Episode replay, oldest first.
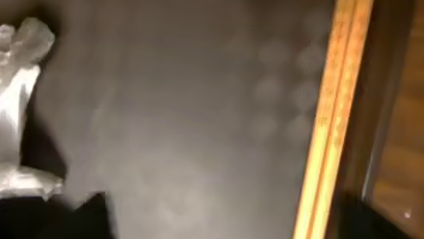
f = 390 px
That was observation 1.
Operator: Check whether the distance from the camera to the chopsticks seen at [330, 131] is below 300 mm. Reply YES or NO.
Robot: YES
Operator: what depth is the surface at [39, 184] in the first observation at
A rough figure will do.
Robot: 201 mm
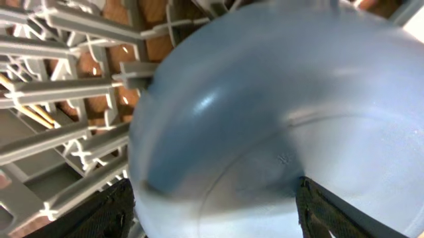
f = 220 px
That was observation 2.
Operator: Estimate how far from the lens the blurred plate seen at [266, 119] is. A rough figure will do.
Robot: 87 mm
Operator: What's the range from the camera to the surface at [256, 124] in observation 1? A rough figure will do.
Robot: 192 mm
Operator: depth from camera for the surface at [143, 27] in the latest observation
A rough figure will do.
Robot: 190 mm
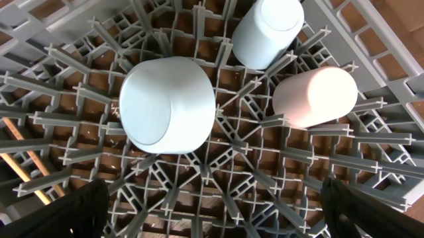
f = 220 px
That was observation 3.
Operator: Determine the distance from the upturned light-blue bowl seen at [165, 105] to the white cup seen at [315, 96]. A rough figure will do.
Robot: 152 mm
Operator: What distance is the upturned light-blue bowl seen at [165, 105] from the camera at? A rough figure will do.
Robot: 208 mm
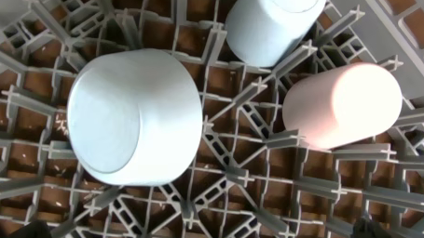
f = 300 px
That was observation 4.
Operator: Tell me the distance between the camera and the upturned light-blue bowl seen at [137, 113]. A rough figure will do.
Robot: 203 mm
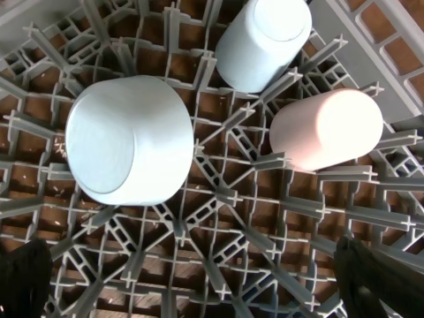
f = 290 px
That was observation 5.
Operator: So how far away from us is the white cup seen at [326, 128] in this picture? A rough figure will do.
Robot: 231 mm
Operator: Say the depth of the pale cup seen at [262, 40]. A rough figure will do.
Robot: 244 mm
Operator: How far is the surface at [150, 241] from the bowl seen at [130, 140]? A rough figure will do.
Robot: 144 mm
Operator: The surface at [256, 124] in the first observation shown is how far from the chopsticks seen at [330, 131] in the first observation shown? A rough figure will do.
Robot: 36 mm
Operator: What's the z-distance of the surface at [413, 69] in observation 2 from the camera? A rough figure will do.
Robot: 87 mm
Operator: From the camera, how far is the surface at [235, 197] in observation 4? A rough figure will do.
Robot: 312 mm
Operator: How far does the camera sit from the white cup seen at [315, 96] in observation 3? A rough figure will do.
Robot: 222 mm
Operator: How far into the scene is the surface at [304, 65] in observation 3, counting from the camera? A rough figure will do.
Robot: 322 mm
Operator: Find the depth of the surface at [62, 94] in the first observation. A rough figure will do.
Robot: 198 mm
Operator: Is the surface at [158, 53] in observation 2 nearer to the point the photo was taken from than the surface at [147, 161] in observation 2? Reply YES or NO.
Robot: NO
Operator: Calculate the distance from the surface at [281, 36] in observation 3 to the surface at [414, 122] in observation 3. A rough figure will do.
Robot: 217 mm
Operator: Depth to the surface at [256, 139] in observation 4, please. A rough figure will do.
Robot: 316 mm
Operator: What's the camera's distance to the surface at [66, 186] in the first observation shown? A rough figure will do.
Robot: 213 mm
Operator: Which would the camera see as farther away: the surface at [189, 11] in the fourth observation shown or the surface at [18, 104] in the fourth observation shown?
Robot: the surface at [189, 11] in the fourth observation shown
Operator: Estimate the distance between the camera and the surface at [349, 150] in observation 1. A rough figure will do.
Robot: 190 mm
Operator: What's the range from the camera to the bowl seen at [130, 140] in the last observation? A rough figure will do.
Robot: 202 mm
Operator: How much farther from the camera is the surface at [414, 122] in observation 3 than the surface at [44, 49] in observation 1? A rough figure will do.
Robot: 95 mm
